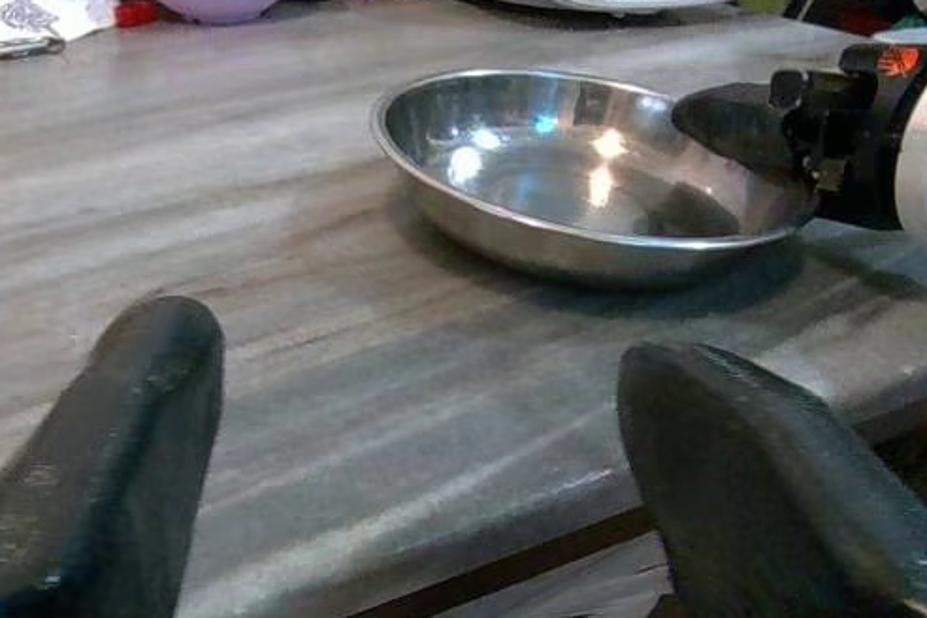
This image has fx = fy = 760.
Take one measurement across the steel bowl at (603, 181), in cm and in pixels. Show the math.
Real size ≈ 13.9 cm
Endpoints: (379, 141), (807, 219)
Apparent size = √((807 - 379)² + (219 - 141)²) = 435 px
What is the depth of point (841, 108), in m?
0.25
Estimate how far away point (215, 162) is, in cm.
34.1
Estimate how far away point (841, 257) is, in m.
0.27
